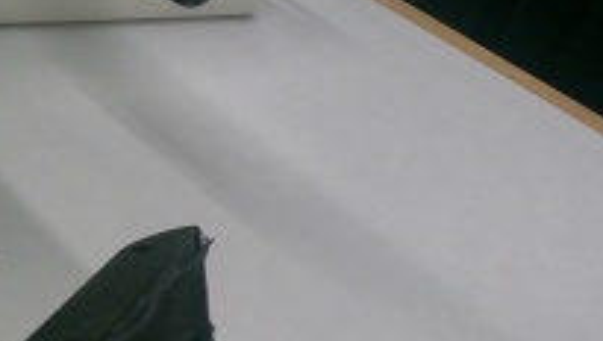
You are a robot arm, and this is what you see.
Q: Estimate, in the real 3D scene, the distance from the surface at 416,116 to the surface at 30,169. I need it in cm. Leave out the unit.
A: 21.8
Q: Does the surface at 4,51 lie beyond 20 cm of the camera? Reply YES or NO.
A: YES.
Q: Find the depth of the surface at 22,227. I need it in cm. Leave out the unit.
A: 23.0
